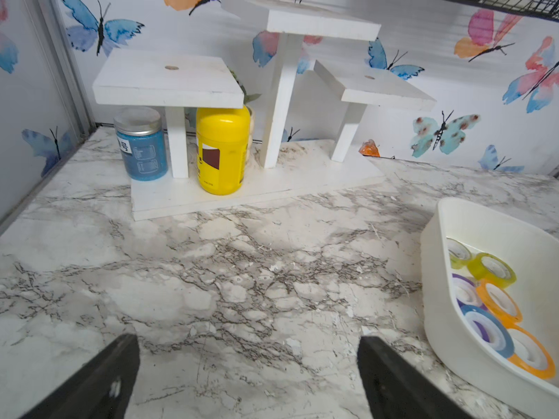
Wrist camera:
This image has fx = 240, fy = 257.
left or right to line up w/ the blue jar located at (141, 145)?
left
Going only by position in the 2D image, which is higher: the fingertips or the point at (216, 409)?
the fingertips
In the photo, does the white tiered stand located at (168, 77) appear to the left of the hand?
yes
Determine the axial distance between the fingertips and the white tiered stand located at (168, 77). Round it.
24 centimeters
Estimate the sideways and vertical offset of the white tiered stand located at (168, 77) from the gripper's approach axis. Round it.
9 centimeters left / 10 centimeters up
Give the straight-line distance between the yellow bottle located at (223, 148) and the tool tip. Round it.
25 centimeters
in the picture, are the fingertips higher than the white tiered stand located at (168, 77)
no
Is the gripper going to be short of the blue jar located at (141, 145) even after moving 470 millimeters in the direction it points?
no
